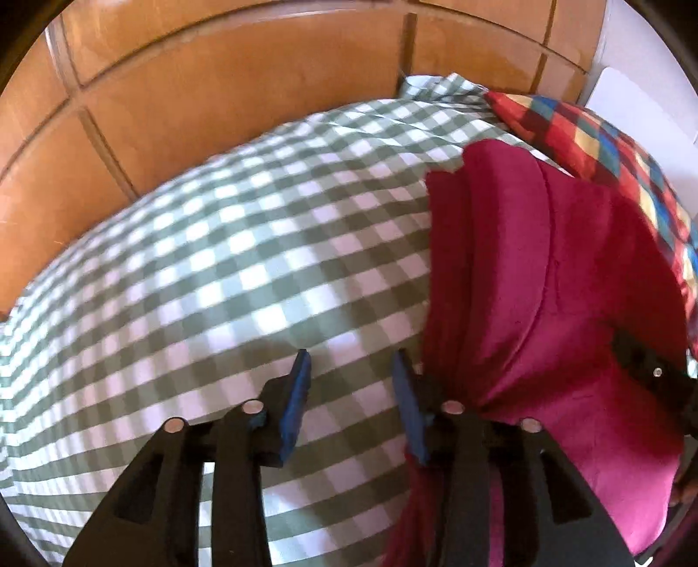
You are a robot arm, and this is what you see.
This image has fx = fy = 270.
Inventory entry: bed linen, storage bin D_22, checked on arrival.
Which one is more distant from the lens: pixel (438, 219) or pixel (325, 483)?
Pixel (438, 219)
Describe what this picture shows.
A gripper with two dark fingers is held over a green-and-white checked cover, with a dark red piece of fabric on the right and a brown panelled surface behind.
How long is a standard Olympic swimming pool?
A standard Olympic swimming pool is 50 metres long.
From this vantage point, how far off is the green-and-white checked bedcover located at (227, 244)?
15.6cm
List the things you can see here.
Checked cover, dark red cloth, multicoloured patterned fabric, brown panelled surface and black gripper parts.
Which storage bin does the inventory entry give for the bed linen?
The entry gives storage bin D_22.
How long would a straight line from pixel (325, 483) to the green-and-white checked bedcover located at (227, 244) be?
14.4cm
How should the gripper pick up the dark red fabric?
Pinch a fold gently and lift slowly.
Tell me the distance from the viewpoint to pixel (138, 192).
23.5cm
